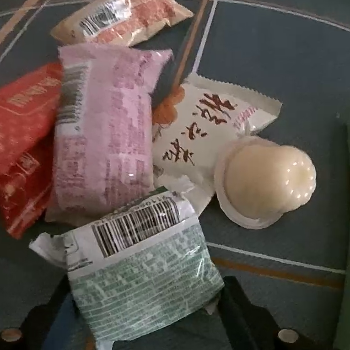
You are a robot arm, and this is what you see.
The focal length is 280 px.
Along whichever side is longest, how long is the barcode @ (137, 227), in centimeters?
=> 3
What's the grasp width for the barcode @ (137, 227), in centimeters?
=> 1
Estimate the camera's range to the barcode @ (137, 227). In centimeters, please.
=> 10
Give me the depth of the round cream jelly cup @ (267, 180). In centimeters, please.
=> 11
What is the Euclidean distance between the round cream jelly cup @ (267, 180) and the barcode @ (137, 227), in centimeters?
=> 6
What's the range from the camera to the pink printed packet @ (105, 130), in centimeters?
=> 12
